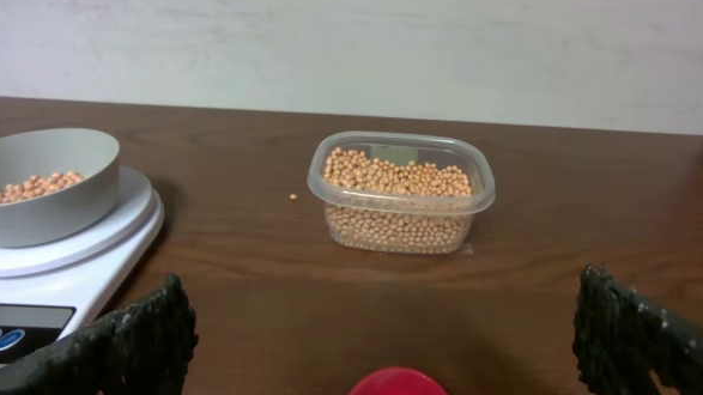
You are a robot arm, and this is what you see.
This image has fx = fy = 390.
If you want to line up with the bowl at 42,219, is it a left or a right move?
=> Left.
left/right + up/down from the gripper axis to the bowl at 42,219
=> Left by 0.228m, then down by 0.064m.
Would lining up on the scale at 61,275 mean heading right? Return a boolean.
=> False
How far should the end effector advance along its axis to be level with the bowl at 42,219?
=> 0.153m.
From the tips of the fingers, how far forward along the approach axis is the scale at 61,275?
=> 0.151m.
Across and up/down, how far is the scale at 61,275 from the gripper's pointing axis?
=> Left by 0.229m, then down by 0.110m.
